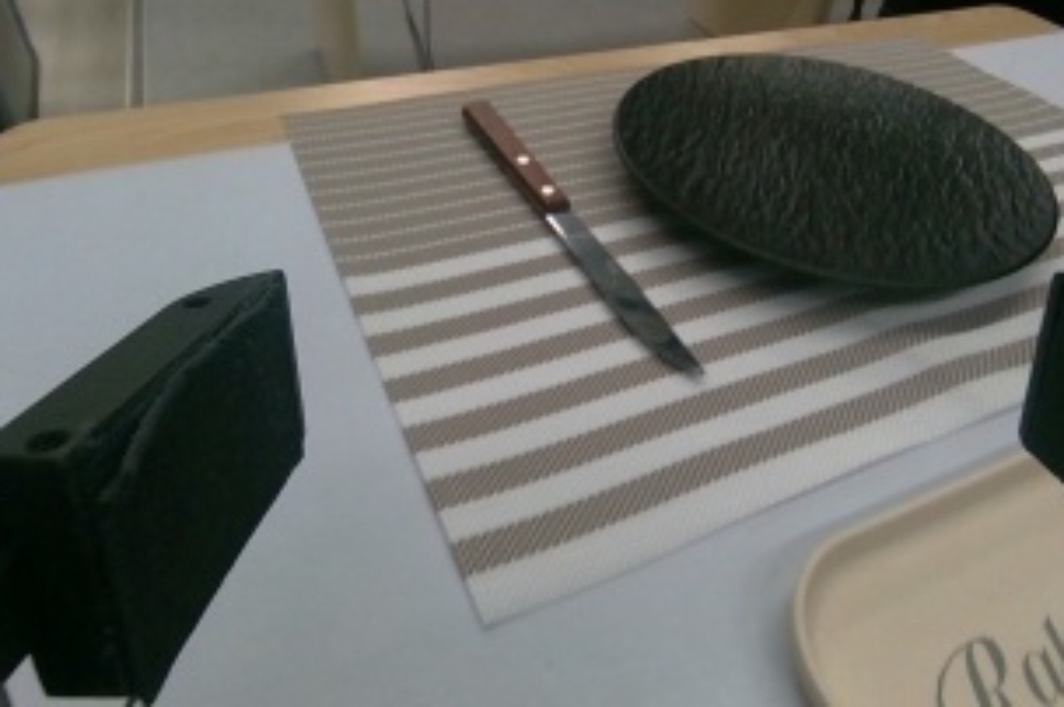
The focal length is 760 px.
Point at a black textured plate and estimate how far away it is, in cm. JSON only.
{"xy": [810, 155], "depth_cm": 38.7}
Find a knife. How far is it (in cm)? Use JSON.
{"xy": [624, 295], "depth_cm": 29.8}
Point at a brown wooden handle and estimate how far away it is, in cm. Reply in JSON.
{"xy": [491, 131], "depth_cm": 37.7}
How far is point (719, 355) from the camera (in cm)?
28.2
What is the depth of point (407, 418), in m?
0.247
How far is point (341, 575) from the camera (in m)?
0.205
